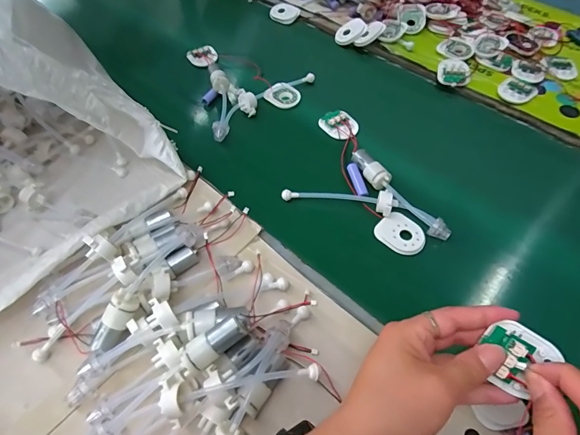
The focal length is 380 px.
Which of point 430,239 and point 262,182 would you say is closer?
point 430,239

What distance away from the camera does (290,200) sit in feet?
1.634

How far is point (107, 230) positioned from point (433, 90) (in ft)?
1.791

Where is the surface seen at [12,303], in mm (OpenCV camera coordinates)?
(-291, 90, 390)

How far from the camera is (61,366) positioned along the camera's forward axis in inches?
15.36

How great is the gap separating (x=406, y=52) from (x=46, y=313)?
669 mm

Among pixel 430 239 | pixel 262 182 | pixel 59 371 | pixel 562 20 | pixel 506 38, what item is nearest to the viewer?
pixel 59 371

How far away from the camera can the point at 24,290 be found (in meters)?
0.394

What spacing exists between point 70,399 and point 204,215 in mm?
232

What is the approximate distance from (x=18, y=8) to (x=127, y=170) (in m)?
0.213

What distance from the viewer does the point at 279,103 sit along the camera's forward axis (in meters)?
0.610

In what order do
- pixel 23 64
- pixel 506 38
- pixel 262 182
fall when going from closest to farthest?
pixel 23 64
pixel 262 182
pixel 506 38

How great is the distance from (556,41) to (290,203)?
59.8cm

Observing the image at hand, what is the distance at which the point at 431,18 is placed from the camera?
0.709 meters

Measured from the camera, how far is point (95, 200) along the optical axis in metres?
0.497

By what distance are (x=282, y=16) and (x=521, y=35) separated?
1.455 ft

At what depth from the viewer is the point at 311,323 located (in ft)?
1.277

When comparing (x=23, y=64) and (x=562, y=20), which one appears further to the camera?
(x=562, y=20)

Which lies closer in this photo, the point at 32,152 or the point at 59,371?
the point at 59,371

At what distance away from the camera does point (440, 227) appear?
449mm

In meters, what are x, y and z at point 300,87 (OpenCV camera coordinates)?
(0.019, -0.221, 0.638)

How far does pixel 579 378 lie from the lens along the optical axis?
23.9cm

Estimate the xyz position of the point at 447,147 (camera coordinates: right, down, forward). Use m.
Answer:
(0.269, -0.120, 0.647)
